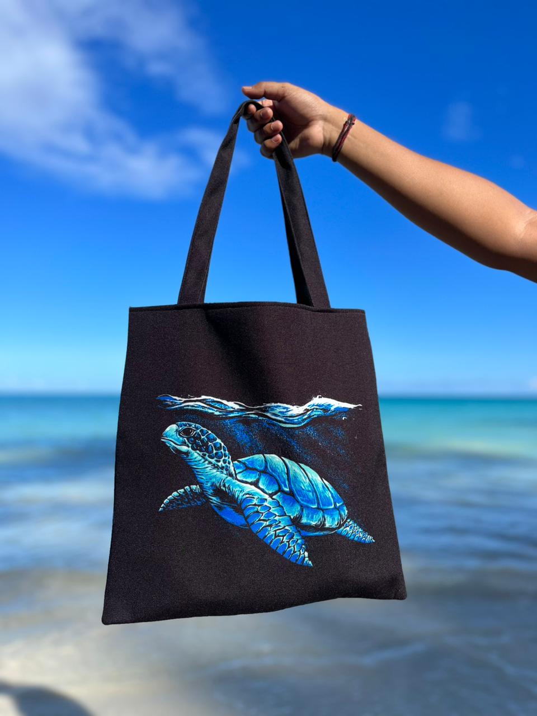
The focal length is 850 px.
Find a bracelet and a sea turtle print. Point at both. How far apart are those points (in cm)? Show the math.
Bracelet: pixel (343, 135), depth ≈ 106.7 cm
Sea turtle print: pixel (260, 493), depth ≈ 106.8 cm
Gap across the image ≈ 45.9 cm
Depth gap = 106.8 - 106.7 = 0.1 cm
Total distance = √(gap across the image² + depth gap²) = √(45.9² + 0.1²) = 45.9 cm
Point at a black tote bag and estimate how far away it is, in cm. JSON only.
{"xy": [249, 444], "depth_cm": 107.6}
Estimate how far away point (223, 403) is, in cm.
108.2
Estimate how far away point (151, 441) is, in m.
1.084
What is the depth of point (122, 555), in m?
1.072
